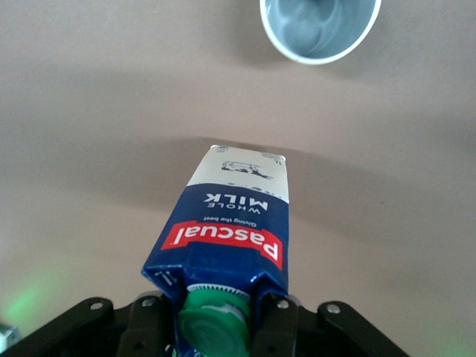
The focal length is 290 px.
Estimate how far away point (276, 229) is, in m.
0.148
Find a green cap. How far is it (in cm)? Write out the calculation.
Position in the image: (213, 316)
Edge pixels: (178, 322), (247, 322)
Span in pixels = 247 - 178 = 69 px
Actual span ≈ 2.8 cm
Depth = focal length · actual span / span in pixels = 290 · 2.8 / 69 = 11.8 cm
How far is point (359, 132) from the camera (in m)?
0.323
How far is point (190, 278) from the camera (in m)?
0.118
